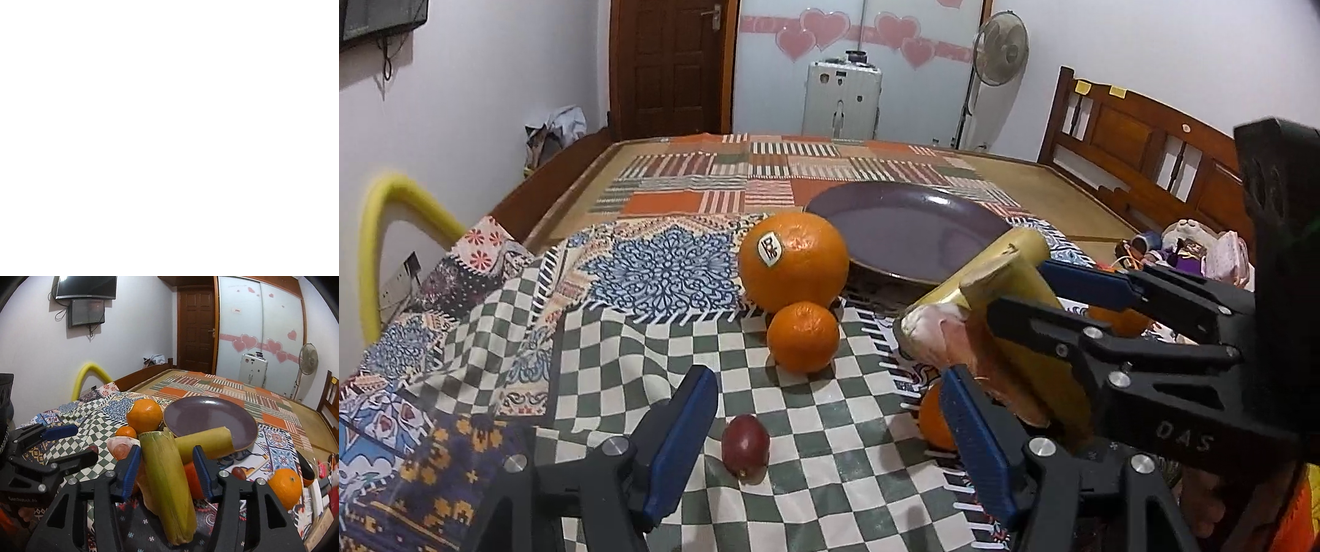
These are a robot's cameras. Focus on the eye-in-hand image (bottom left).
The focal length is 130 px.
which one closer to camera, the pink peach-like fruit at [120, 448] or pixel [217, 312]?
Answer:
pink peach-like fruit at [120, 448]
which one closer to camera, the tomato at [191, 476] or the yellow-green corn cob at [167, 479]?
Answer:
yellow-green corn cob
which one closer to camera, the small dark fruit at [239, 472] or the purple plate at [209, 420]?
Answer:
small dark fruit
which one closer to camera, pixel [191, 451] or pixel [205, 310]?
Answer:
pixel [191, 451]
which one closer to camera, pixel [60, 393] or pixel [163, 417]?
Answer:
pixel [163, 417]
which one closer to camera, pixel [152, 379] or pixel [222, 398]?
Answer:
pixel [222, 398]
